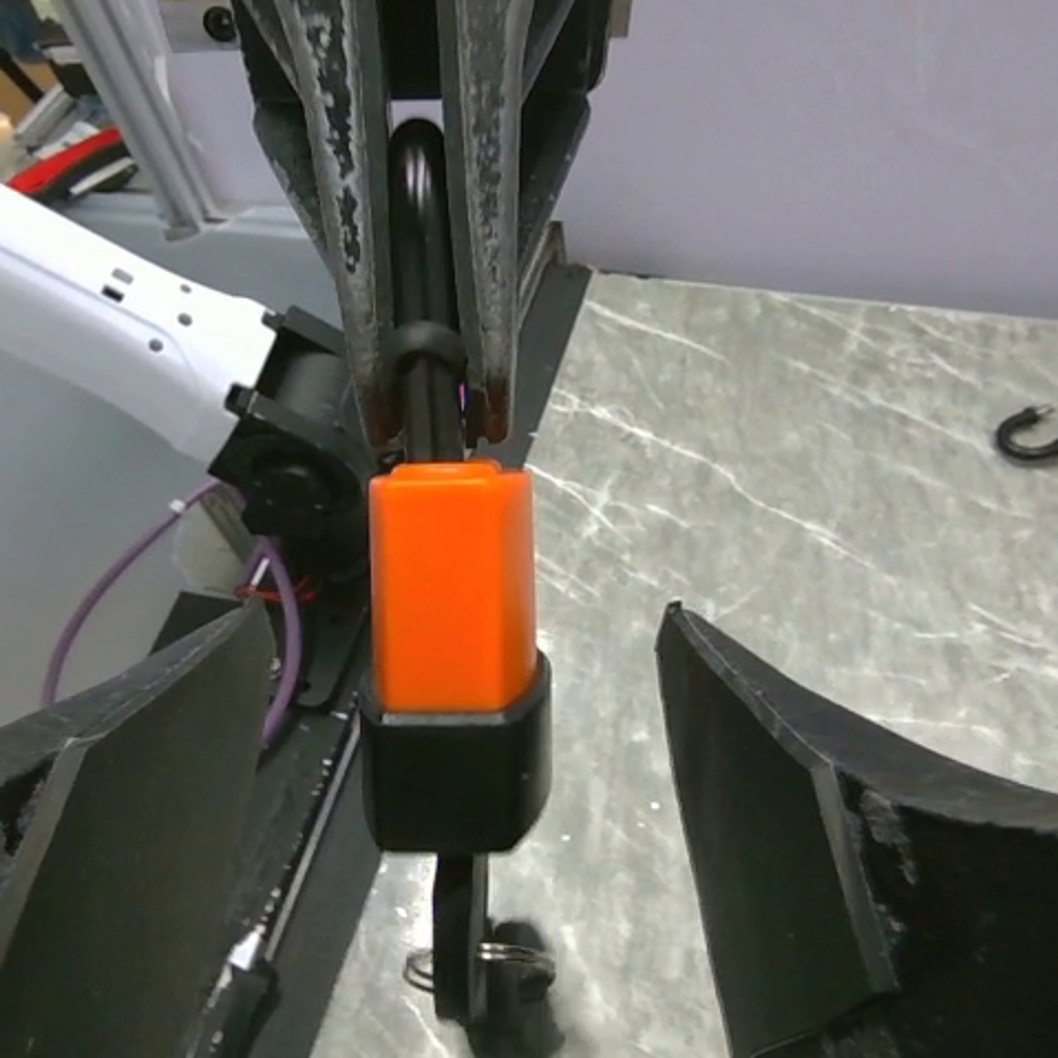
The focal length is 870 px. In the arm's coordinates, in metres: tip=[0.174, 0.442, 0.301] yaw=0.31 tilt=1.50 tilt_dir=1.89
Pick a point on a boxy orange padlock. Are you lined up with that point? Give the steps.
Boxy orange padlock: at (451, 586)
Going straight down, the gripper lands at: (462, 631)
Error right in the picture ≈ 0.008 m
Error up in the picture ≈ -0.024 m (measured parallel to the ground, though from here the point appears above the landing spot)
Picture right, in the arm's axes = (cos(yaw), sin(yaw)) = (cos(0.31), sin(0.31)) = (0.952, 0.305)
Picture up, in the arm's axes = (-sin(yaw), cos(yaw)) = (-0.305, 0.952)
Move = error right × picture right + error up × picture up = 0.008 × (0.952, 0.305) + (-0.024) × (-0.305, 0.952) = (0.015, -0.020) m
New position = tip + move = (0.174, 0.442) + (0.015, -0.020) = (0.189, 0.422) m
Distance to move = √(0.015² + (-0.020)²) = 0.025 m
Lined up (within 0.02 m)? 0.025 ≥ 0.02, so no
